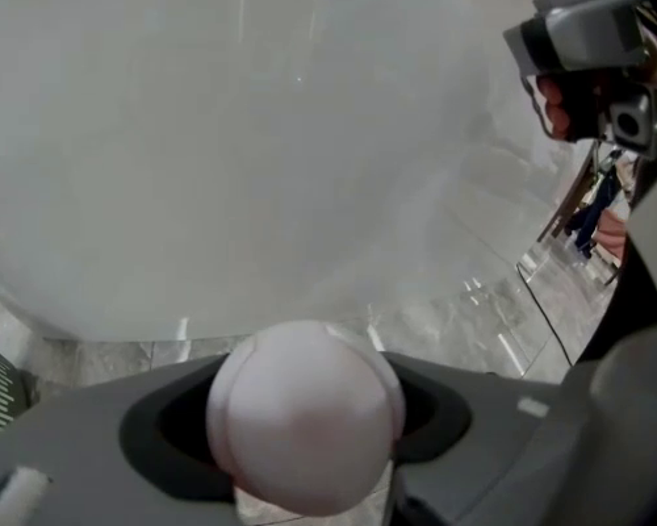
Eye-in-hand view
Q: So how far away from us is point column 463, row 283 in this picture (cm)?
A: 43.4 cm
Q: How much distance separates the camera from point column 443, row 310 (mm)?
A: 437 mm
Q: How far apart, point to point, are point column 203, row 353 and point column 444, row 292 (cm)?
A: 49.6 cm
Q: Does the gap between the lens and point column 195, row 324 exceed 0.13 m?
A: Yes
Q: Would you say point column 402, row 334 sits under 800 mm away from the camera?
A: Yes
